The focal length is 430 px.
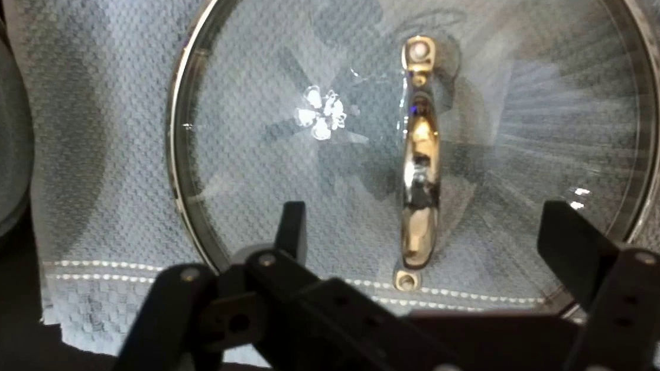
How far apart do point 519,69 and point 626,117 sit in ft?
0.21

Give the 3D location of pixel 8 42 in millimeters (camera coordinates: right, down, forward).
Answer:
(-164, -73, 226)

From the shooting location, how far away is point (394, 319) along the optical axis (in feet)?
0.28

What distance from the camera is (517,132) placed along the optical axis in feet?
0.76

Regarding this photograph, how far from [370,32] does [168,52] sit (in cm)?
10.7

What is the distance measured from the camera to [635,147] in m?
0.23

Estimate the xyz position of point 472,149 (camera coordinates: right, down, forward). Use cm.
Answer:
(7.8, -2.0, 23.5)

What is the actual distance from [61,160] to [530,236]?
0.27m

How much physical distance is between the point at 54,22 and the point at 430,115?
197 mm

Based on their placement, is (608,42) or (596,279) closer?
(596,279)

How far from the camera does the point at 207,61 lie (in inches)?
9.11

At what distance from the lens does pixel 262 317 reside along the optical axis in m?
0.12

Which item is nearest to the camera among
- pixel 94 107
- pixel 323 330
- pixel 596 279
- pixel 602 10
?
pixel 323 330

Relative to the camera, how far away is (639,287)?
0.10 meters

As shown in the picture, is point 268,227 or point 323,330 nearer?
point 323,330

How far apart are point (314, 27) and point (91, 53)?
0.12 metres

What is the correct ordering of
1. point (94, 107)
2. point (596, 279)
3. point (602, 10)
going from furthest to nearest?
point (94, 107)
point (602, 10)
point (596, 279)

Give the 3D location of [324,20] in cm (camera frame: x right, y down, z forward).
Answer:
(-0.3, -8.5, 22.2)

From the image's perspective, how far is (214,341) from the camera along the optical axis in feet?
0.37

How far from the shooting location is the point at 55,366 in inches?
11.66

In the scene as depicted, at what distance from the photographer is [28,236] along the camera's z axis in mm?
267

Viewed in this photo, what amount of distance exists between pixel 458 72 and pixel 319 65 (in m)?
0.07

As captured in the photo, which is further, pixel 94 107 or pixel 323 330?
pixel 94 107
